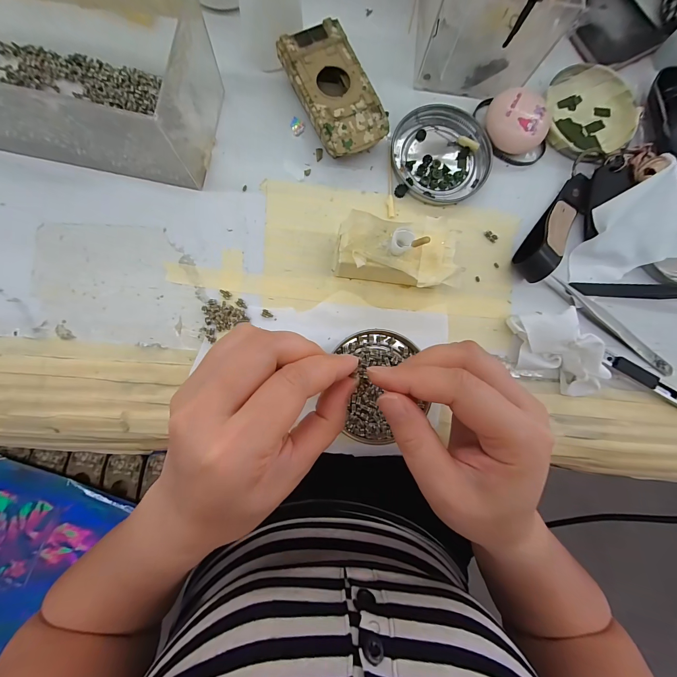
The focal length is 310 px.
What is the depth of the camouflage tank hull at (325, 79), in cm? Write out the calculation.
Endpoints: (301, 29), (364, 151)
True span ≈ 10.4 cm
Span in the image = sqrt((364 - 301)^2 + (151 - 29)^2) = 137 px
Distance = focal length * true span / span in the image = 310 * 10.4 / 137 = 23.5 cm
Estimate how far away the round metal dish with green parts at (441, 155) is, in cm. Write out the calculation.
Endpoints: (390, 155), (492, 155)
True span ≈ 8.2 cm
Span in the image = 492 - 390 = 102 px
Distance = focal length * true span / span in the image = 310 * 8.2 / 102 = 24.9 cm
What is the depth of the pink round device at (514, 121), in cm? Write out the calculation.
Endpoints: (518, 87), (518, 155)
True span ≈ 5.3 cm
Span in the image = 155 - 87 = 68 px
Distance = focal length * true span / span in the image = 310 * 5.3 / 68 = 24.2 cm
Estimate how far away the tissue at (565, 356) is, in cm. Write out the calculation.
Endpoints: (507, 318), (610, 377)
True span ≈ 8.7 cm
Span in the image = sqrt((610 - 507)^2 + (377 - 318)^2) = 119 px
Distance = focal length * true span / span in the image = 310 * 8.7 / 119 = 22.7 cm
